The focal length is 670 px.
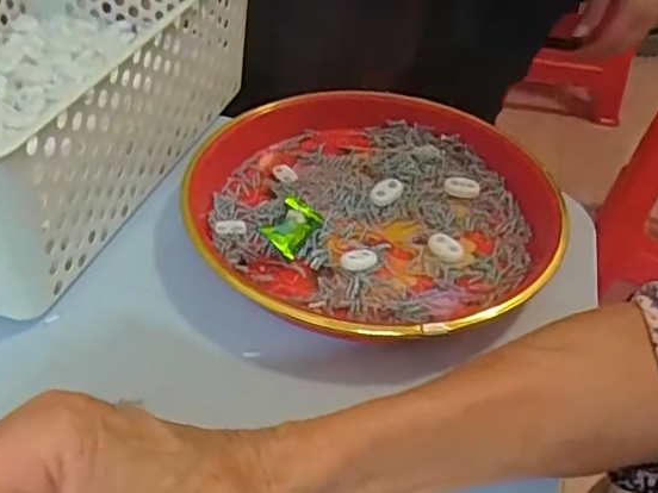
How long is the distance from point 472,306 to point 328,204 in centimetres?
11.4

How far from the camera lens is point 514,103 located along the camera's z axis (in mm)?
2383

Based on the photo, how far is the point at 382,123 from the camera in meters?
0.490

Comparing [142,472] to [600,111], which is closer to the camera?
[142,472]

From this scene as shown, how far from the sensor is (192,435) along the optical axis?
220 mm

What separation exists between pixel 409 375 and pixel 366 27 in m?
0.873

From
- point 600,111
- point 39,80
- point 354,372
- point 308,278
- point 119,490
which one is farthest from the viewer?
point 600,111

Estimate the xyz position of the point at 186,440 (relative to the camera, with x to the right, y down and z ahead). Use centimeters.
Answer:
(-4.6, 6.3, 21.7)

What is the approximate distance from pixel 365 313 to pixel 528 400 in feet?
0.367

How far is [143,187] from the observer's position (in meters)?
0.416

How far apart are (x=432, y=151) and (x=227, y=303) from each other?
0.193m

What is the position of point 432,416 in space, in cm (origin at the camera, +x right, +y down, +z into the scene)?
(3.8, 6.3, 25.2)

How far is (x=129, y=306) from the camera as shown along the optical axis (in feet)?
1.188

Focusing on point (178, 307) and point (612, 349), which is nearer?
point (612, 349)

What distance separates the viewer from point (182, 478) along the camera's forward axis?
0.204m

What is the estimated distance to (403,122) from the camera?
0.485 m

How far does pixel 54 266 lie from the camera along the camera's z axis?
0.338 metres

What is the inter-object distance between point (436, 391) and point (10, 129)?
280mm

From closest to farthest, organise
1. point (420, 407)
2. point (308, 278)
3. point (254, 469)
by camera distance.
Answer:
point (254, 469)
point (420, 407)
point (308, 278)

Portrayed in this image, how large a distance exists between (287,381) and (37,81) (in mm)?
267

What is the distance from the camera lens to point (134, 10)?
53.9cm

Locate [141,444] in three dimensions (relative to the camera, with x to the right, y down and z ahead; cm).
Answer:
(-5.9, 6.2, 20.9)

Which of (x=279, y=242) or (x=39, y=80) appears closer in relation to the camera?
(x=279, y=242)
